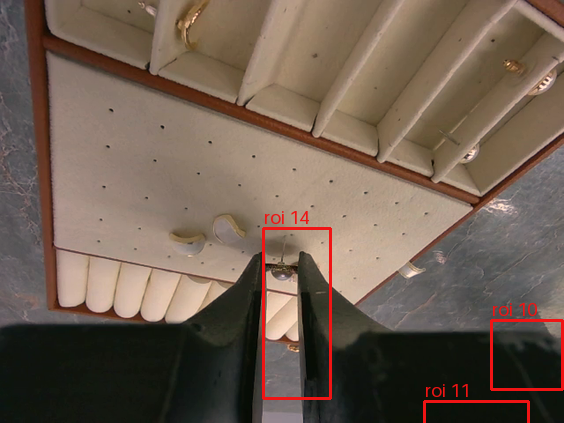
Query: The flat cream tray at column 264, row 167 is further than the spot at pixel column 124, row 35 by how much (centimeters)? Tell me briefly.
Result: Depth difference is 2.3 centimeters.
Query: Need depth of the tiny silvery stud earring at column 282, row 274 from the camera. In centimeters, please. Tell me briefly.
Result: The tiny silvery stud earring at column 282, row 274 sits about 15.2 centimeters away.
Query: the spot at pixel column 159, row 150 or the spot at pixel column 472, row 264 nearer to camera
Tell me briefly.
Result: I'd say the spot at pixel column 159, row 150.
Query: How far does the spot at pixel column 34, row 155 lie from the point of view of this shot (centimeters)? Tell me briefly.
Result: Approximately 13.6 centimeters.
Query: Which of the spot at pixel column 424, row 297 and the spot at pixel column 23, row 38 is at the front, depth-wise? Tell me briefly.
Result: The spot at pixel column 23, row 38, it seems.
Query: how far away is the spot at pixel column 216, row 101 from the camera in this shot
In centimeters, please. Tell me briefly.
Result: Its depth is about 9.8 centimeters.
